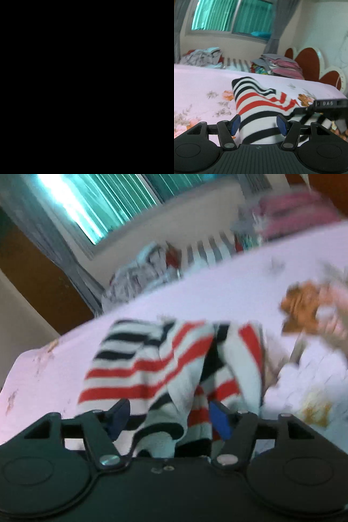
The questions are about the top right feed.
**Which one is more in the foreground, the spot at pixel (324, 62) or the spot at pixel (293, 13)?**
the spot at pixel (324, 62)

**Seen from the camera, which is farther off, the spot at pixel (312, 71) or the pink floral bed sheet @ (185, 93)?**
the spot at pixel (312, 71)

**how about the spot at pixel (305, 97), is it farther than 1000 mm from the camera**
no

**which is deeper the spot at pixel (288, 76) or the spot at pixel (259, 53)**
the spot at pixel (259, 53)

**At what distance from the camera does the spot at pixel (218, 56) appear?**
about 1291 mm

